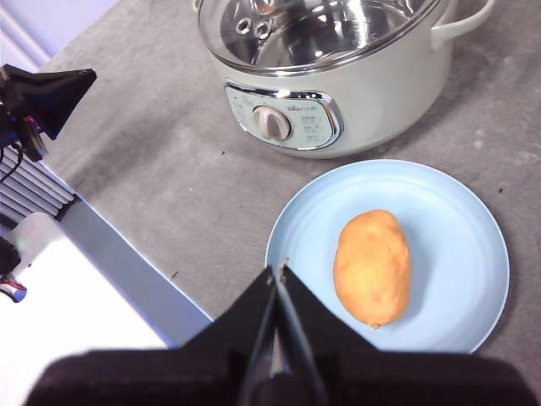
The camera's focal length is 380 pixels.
- how long is the thing, the orange-brown potato at (373,264)
A rough figure will do.
- 0.09 m
- I'm curious how wide the orange-brown potato at (373,264) is. A rough figure will do.
- 0.06 m
- What's the depth to the orange-brown potato at (373,264)? A rough figure will do.
- 0.29 m
- Camera-wise, the lid at (262,37) or the plate at (453,234), which is closer?
- The plate
- how far is the lid at (262,37) from the plate at (453,234) in real life
A rough figure will do.
- 0.31 m
